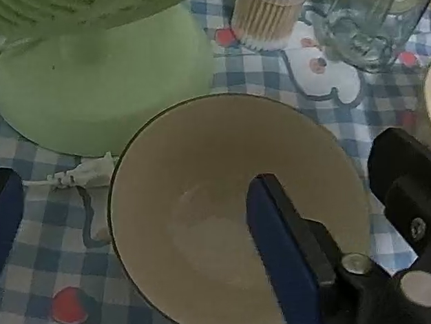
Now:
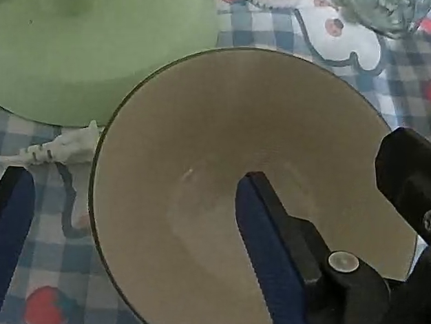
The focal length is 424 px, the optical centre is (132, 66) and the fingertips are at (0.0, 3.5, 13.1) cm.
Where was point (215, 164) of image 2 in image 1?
[211, 187]
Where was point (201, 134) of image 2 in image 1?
[199, 163]
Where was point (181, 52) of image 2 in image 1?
[183, 94]
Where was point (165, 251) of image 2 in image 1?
[167, 253]
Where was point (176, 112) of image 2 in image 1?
[176, 145]
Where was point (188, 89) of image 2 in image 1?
[189, 127]
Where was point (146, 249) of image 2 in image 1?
[152, 250]
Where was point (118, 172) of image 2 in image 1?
[130, 194]
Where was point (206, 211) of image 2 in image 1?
[201, 224]
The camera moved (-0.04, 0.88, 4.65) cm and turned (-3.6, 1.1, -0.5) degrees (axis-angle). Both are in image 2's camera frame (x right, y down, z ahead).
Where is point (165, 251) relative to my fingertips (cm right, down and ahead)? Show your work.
In image 1: (167, 253)
Lens distortion: too large to triangulate
Depth by eye ≈ 14.6 cm
Right of the camera ≈ 1.2 cm
Down from the camera ≈ 6.9 cm
From the fingertips = (right, down, depth) - fingertips = (1.2, 6.9, 14.6) - (0.0, 3.5, 13.1) = (1.2, 3.4, 1.5) cm
Between the fingers? no
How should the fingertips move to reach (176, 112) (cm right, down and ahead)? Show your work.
In image 1: (176, 145)
Lens distortion: small
With the camera's turn undone = (176, 145) rotated by (3.6, -1.1, 0.5) degrees = (167, 118)
Disparity in x = 167 - 176 = -9 px, too small to triangulate
Depth by eye ≈ 17.0 cm
Right of the camera = (x - centre x) × depth / focal length = (176 - 132) × 17.0 / 424 = 1.8 cm
Down from the camera = (y - centre y) × depth / focal length = (112 - 66) × 17.0 / 424 = 1.8 cm
From the fingertips = (right, down, depth) - fingertips = (1.8, 1.8, 17.0) - (0.0, 3.5, 13.1) = (1.8, -1.7, 3.9) cm
Between the fingers? no
